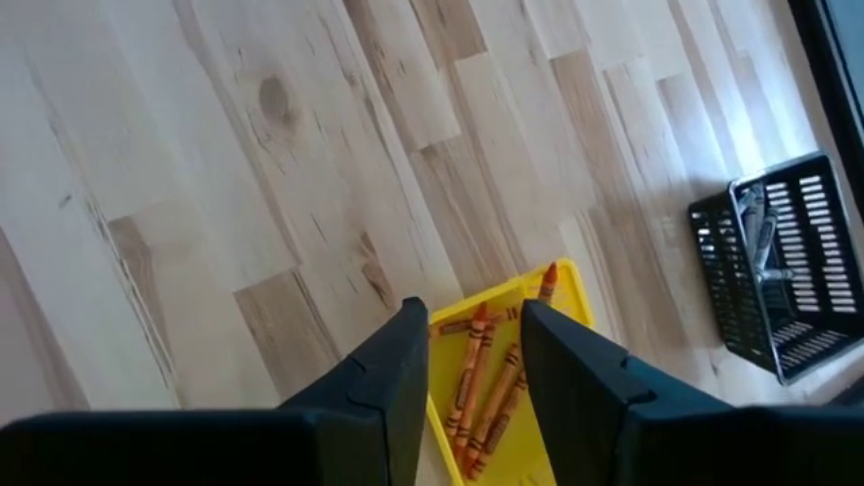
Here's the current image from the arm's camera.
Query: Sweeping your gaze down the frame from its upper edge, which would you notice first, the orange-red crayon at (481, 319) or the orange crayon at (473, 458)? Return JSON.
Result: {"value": "the orange-red crayon"}
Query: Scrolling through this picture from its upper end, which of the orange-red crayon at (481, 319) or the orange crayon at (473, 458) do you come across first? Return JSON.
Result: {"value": "the orange-red crayon"}
